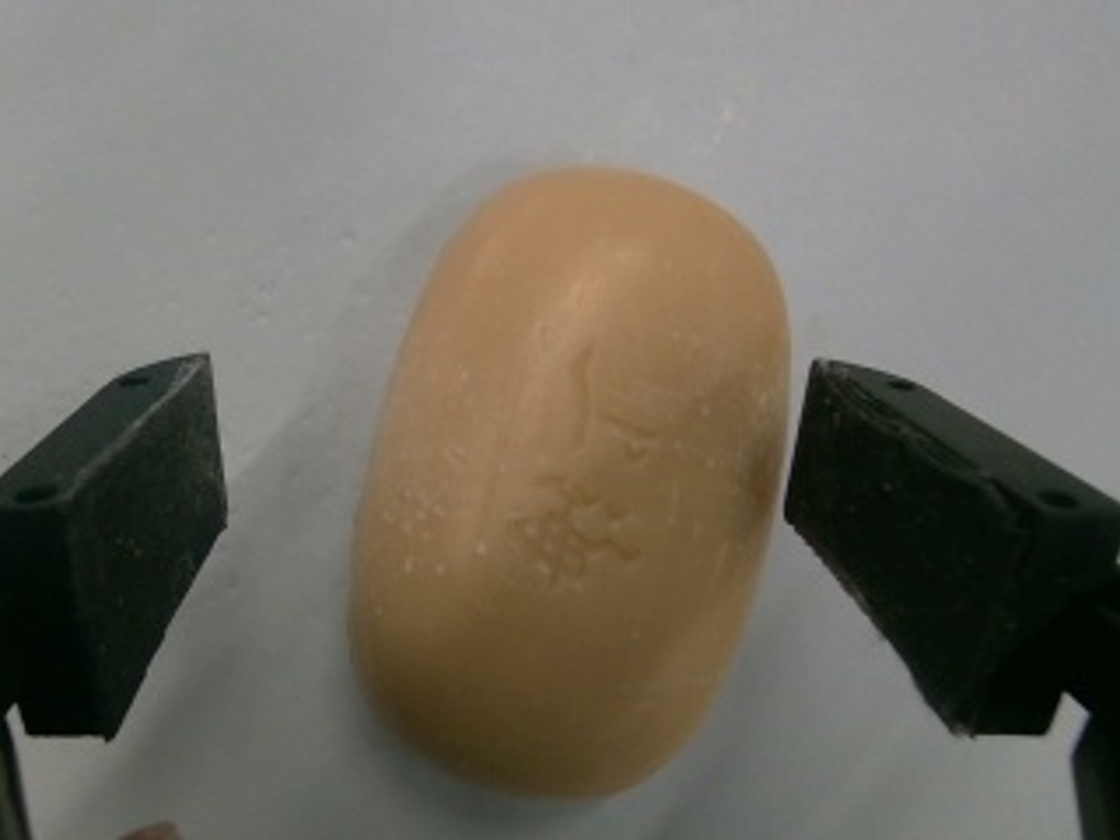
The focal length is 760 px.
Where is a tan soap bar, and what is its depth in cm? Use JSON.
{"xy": [565, 519], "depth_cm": 10.1}
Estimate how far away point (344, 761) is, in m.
0.124
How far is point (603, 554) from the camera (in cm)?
10.1
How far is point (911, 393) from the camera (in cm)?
9.0
